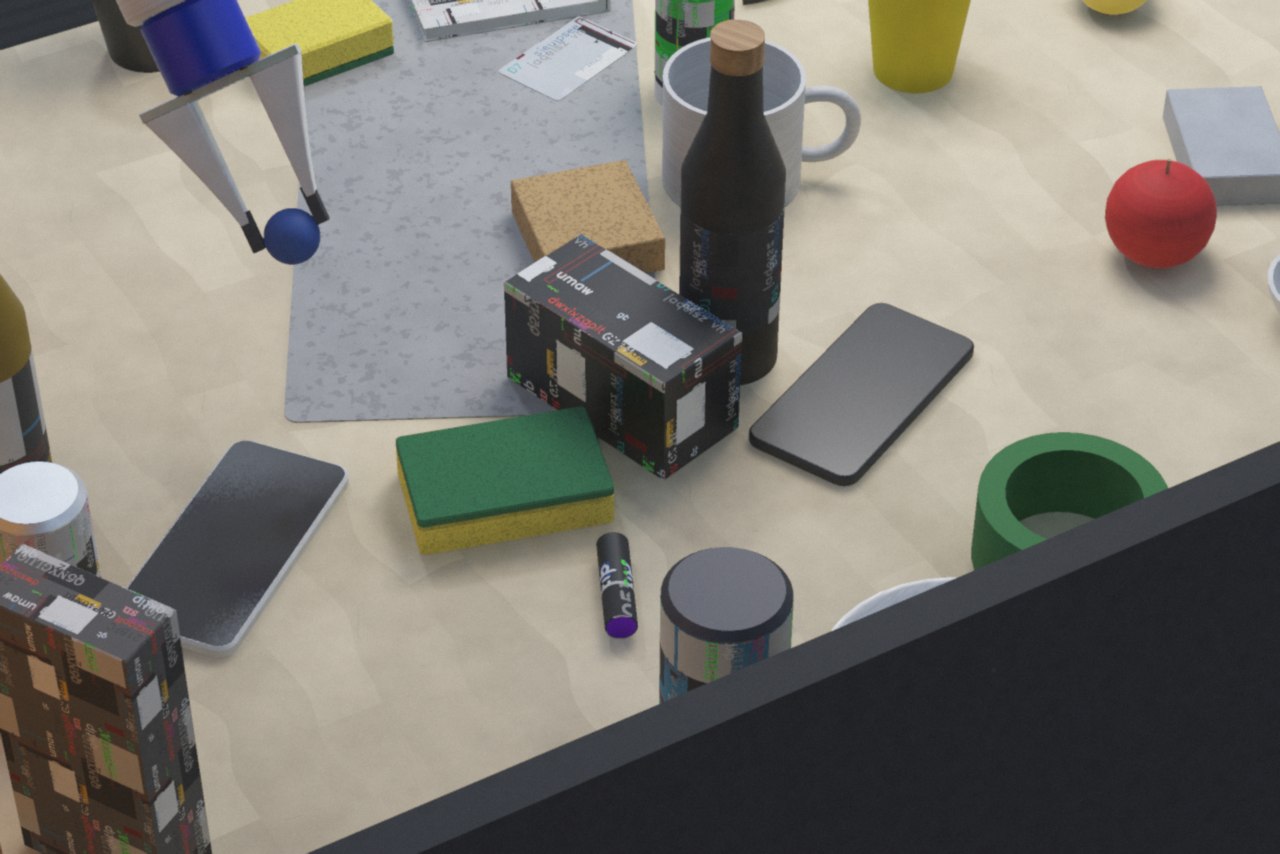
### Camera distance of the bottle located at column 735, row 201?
1.63 m.

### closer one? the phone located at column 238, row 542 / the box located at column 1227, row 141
The phone.

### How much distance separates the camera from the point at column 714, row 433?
1.68 m.

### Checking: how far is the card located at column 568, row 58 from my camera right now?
1.97 m.

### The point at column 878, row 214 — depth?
1.85 m.

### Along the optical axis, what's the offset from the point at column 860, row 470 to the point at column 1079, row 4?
0.37 m.

